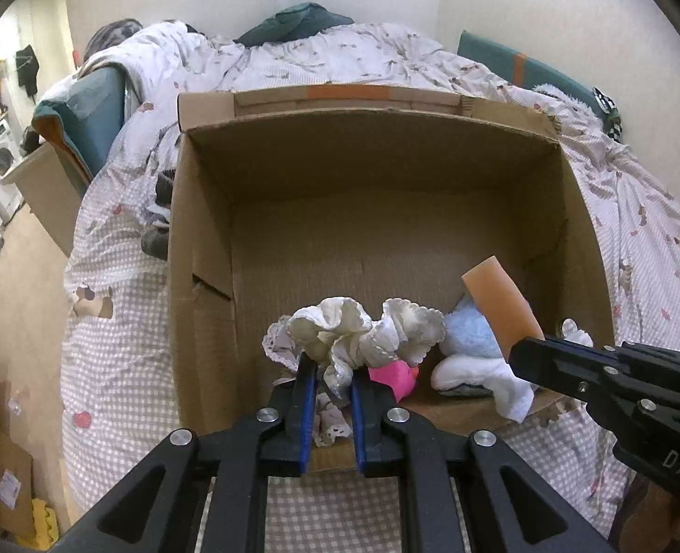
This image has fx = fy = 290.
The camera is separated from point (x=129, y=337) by 20.9 cm.
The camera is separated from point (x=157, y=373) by 19.4 cm.
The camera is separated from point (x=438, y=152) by 19.0 cm.
